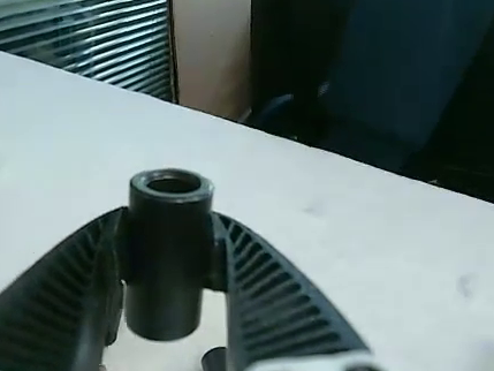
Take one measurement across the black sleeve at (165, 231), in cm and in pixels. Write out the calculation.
Real size ≈ 4.1 cm
Edge pixels: (165, 168), (165, 341)
Size in pixels = 341 - 168 = 173 px
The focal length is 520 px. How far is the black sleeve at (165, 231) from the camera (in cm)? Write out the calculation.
Distance from the camera = focal length · real size / size in pixels = 520 · 4.1 / 173 = 12.3 cm
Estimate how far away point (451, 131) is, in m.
0.629
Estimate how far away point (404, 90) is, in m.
0.496
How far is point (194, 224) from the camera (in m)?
0.116
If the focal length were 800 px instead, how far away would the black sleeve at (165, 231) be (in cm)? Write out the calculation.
Distance from the camera = focal length · real size / size in pixels = 800 · 4.1 / 173 = 19.0 cm
